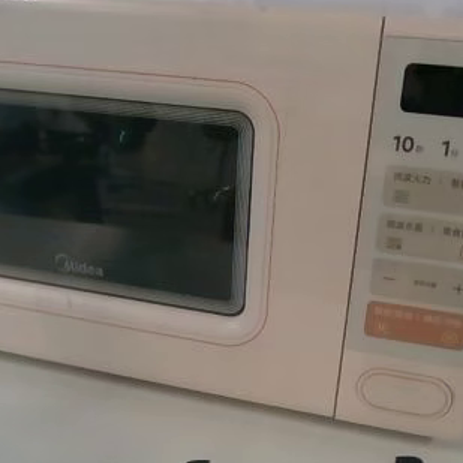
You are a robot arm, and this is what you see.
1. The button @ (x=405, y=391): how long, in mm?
57 millimetres.
